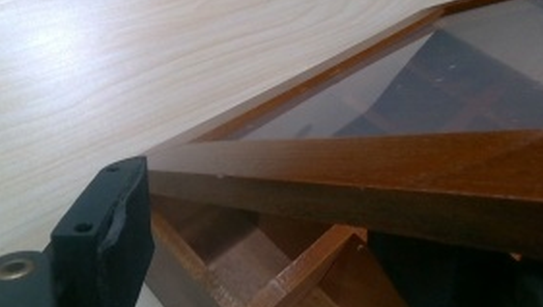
The additional distance from the camera to pixel (66, 33), beyond pixel (464, 279), is 225 mm.
The z-distance from the camera to pixel (387, 259) is 88 mm.
The camera is separated from pixel (418, 250) by 80 mm.
Of pixel (256, 56) and pixel (68, 286), the camera is closer to pixel (68, 286).
Taking depth into account, pixel (464, 279) and pixel (418, 250) are 9 mm apart.
In this image, the depth of pixel (304, 37) is roughly 369 mm.
A straight line from pixel (68, 286) to pixel (256, 56) would be 284 mm long.
The actual distance between pixel (387, 259) and pixel (66, 33) is close to 296 mm.
